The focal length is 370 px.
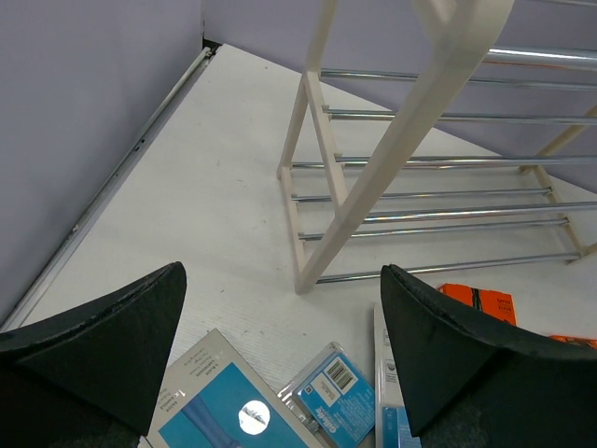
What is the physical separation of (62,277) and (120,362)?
0.40 meters

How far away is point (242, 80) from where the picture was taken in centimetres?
61.5

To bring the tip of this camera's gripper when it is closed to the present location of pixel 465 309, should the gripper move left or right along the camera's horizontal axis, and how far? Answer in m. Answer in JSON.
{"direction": "right", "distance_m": 0.049}

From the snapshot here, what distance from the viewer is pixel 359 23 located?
0.55m

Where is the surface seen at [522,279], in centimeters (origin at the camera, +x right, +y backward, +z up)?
(33.7, -54.0, -7.6)

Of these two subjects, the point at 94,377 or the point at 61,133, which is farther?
the point at 61,133

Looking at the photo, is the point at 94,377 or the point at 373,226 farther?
the point at 373,226

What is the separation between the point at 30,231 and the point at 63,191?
6.1 cm

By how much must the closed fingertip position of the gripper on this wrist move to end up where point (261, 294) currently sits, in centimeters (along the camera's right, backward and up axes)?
(-3.8, -30.6, -6.5)

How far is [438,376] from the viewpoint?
9.1cm

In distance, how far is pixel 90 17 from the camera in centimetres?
37.5

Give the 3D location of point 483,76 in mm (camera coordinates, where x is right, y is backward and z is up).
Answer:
(281, -545, 228)

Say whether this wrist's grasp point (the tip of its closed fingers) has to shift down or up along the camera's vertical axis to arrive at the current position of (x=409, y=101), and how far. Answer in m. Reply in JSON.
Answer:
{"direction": "up", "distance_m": 0.084}

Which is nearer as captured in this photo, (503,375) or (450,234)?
(503,375)

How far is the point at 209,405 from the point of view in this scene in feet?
1.15

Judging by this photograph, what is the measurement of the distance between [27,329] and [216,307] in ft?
1.20

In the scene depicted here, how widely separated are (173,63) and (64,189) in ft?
0.90

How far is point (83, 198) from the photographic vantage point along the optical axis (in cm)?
48.7

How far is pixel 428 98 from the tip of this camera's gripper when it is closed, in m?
0.11

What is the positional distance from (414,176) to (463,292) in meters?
0.20

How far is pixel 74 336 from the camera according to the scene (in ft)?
0.25

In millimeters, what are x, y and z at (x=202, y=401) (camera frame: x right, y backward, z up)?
(-90, -351, -167)

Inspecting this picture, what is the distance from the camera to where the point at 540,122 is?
1.358 ft

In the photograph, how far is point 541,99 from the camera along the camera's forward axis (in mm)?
554

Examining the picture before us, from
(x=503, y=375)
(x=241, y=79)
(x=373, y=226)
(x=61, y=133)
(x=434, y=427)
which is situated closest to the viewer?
(x=503, y=375)

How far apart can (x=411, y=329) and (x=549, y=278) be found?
56.4 cm

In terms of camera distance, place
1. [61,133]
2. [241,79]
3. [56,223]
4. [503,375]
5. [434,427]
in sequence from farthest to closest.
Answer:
1. [241,79]
2. [56,223]
3. [61,133]
4. [434,427]
5. [503,375]
